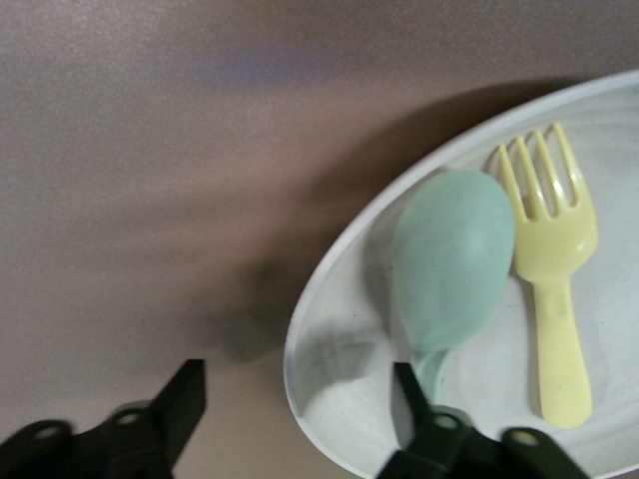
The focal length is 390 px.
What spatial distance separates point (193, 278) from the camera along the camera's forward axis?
142 millimetres

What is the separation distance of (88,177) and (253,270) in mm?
61

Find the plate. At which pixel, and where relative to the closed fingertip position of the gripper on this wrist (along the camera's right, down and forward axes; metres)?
[329,329], offset (0.013, -0.030, -0.017)

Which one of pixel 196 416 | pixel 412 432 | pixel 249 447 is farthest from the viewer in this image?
pixel 249 447

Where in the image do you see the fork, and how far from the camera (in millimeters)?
[554,269], 128 millimeters

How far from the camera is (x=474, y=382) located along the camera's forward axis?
0.590ft

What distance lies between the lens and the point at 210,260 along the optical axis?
5.44 inches

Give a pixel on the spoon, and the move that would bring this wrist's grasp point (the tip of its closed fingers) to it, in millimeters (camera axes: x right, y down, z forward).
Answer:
[454, 265], offset (50, -56, -49)

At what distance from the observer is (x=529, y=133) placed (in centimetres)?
11.4

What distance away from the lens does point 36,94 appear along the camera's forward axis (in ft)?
0.35

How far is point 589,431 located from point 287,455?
15.5 centimetres

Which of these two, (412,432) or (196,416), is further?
(196,416)

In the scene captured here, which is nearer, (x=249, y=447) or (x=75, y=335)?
(x=75, y=335)

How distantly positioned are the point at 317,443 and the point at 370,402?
0.108 ft

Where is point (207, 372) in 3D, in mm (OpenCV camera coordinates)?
(-51, 57, 169)

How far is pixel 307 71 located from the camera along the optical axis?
106mm

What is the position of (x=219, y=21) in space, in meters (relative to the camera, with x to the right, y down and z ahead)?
(-0.027, -0.057, 0.099)

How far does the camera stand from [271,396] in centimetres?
18.1

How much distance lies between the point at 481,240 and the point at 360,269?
0.142ft

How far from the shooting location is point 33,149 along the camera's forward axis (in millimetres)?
114
